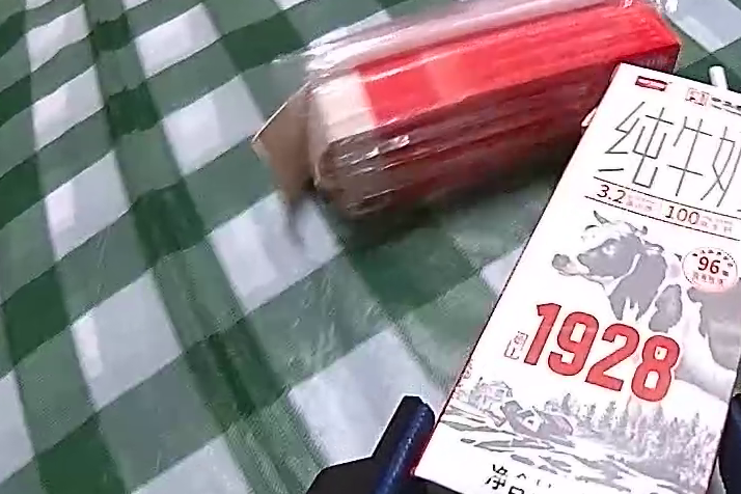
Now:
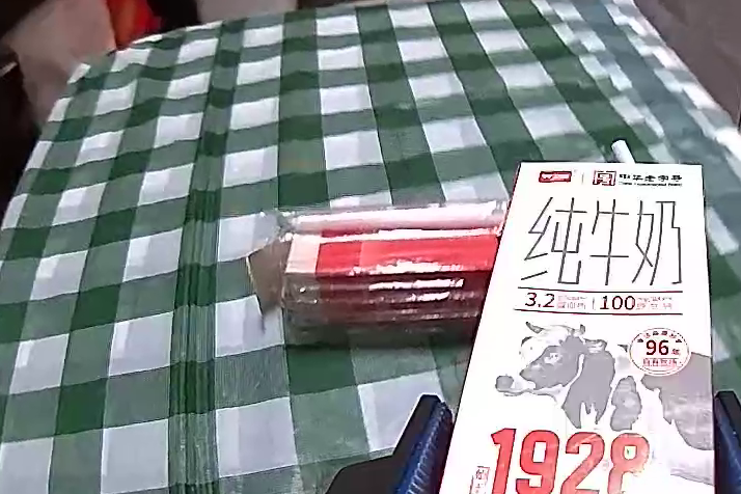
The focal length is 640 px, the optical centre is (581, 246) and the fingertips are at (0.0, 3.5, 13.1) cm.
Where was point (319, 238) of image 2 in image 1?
[359, 80]
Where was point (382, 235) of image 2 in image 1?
[445, 51]
